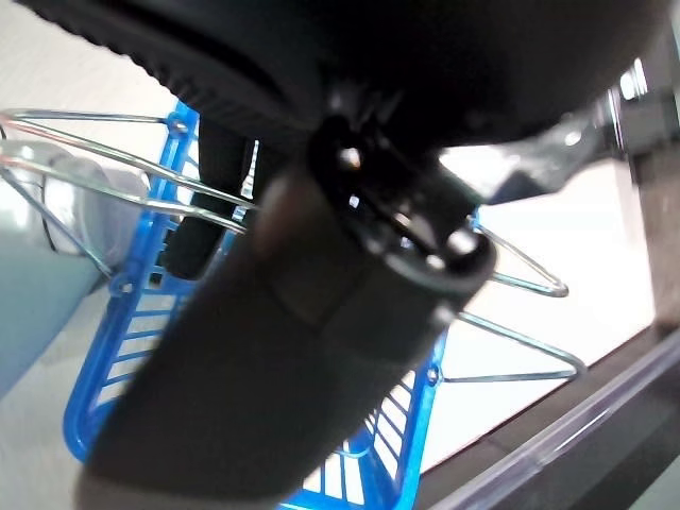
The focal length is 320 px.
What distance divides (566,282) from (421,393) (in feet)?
2.723

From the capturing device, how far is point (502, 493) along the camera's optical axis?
0.593 meters

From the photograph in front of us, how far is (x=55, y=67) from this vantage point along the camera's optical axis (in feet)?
1.361

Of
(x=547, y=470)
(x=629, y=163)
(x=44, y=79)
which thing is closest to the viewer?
(x=44, y=79)

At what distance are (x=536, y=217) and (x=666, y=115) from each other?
39.6cm

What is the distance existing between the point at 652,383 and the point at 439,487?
622 mm

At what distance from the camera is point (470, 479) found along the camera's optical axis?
23.38 inches

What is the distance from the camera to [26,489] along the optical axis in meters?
0.411

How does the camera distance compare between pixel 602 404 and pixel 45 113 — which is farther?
pixel 602 404

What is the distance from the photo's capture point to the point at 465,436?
28.24 inches

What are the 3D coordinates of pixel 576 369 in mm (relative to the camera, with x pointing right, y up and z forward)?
(639, -277, 867)

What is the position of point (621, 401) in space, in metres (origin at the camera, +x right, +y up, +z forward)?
(0.647, -0.310, 0.728)

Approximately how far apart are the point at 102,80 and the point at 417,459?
602mm

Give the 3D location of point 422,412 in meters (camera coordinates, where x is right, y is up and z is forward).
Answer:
(0.056, -0.104, 0.227)

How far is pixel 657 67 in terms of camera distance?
0.688m

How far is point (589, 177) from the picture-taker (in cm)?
87.6

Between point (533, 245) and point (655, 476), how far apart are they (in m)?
0.675

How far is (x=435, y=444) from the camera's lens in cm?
69.1

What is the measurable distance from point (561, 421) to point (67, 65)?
108.6 cm

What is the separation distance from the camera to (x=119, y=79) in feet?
1.473

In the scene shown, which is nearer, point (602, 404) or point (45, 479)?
point (45, 479)

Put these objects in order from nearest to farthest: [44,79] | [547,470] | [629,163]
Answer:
[44,79]
[547,470]
[629,163]

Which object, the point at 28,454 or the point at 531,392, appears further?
the point at 531,392
